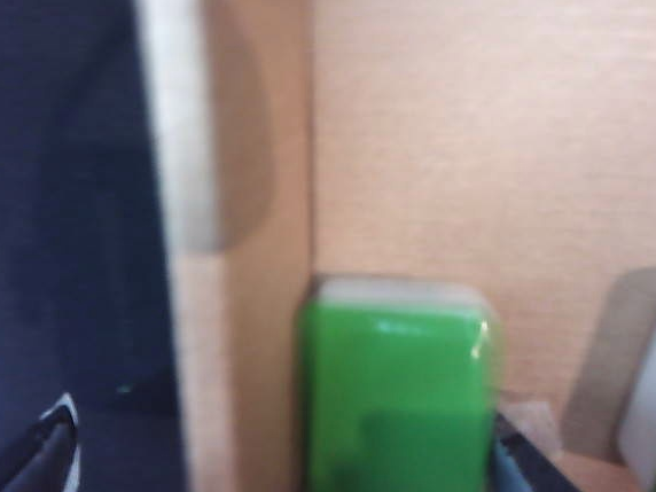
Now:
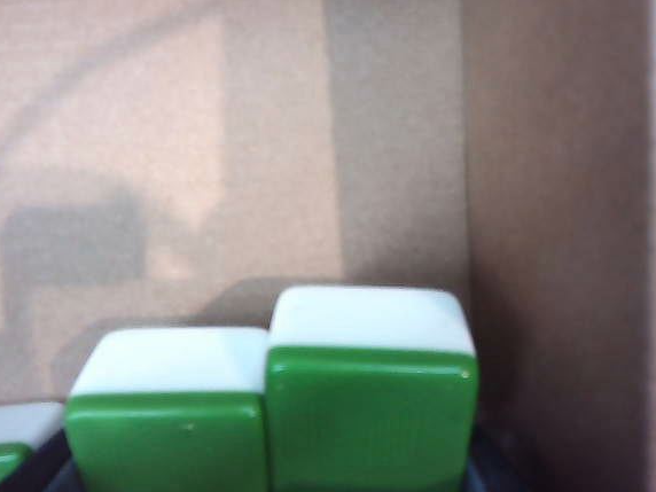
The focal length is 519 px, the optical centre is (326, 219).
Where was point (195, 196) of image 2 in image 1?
out of view
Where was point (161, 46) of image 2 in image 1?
out of view
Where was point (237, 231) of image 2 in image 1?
out of view
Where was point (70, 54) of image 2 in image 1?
out of view
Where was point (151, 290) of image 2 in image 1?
out of view
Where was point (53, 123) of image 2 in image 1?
out of view
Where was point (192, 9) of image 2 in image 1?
out of view
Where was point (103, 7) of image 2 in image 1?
out of view
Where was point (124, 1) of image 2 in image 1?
out of view
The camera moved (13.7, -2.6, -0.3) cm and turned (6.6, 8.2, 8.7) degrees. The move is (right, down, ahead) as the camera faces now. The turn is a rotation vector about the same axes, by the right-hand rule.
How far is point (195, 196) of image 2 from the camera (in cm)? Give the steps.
Same point in image 1: out of view, so can't triangulate
Depth by eye ≈ 11.0 cm
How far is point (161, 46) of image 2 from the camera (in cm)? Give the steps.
Same point in image 1: out of view, so can't triangulate
Depth by eye ≈ 10.5 cm
